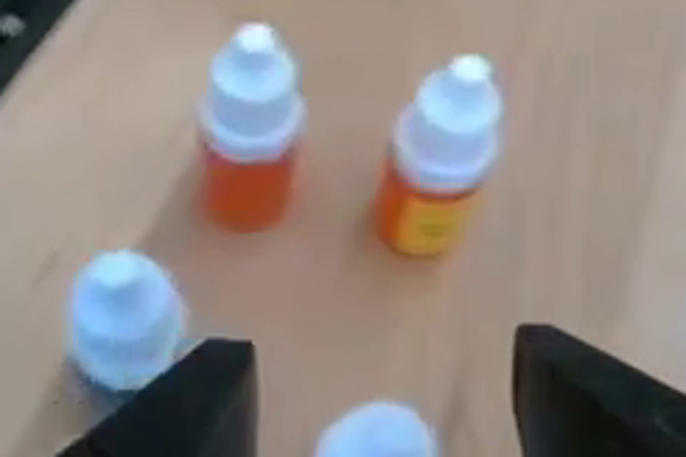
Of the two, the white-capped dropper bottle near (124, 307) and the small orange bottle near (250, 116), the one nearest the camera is the white-capped dropper bottle.
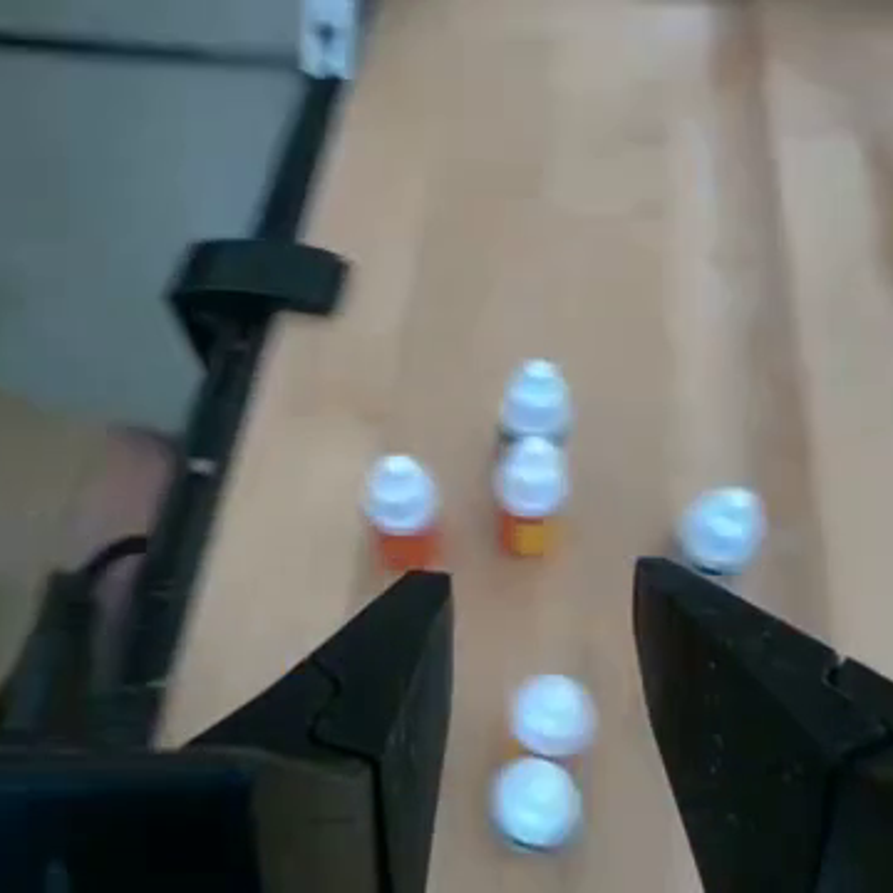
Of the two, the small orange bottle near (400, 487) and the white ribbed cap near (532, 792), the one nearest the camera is the white ribbed cap.
